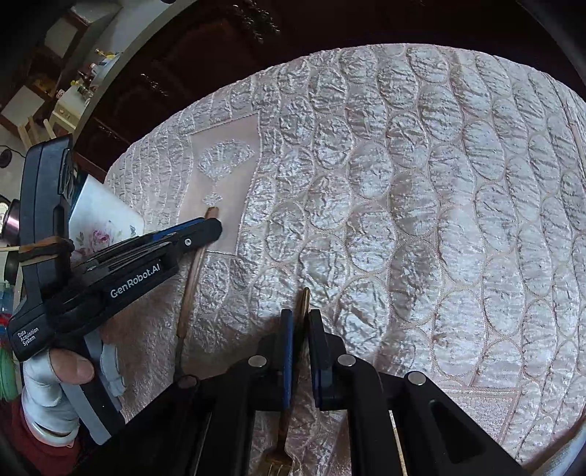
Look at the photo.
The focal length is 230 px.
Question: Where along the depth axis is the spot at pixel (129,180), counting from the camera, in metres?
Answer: 0.283

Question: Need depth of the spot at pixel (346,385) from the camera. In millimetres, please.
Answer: 73

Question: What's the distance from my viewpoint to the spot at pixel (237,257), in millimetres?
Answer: 163

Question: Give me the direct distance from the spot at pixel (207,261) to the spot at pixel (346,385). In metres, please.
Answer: 0.143

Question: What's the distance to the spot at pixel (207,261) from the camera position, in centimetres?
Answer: 17.5

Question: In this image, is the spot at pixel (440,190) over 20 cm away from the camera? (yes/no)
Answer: No

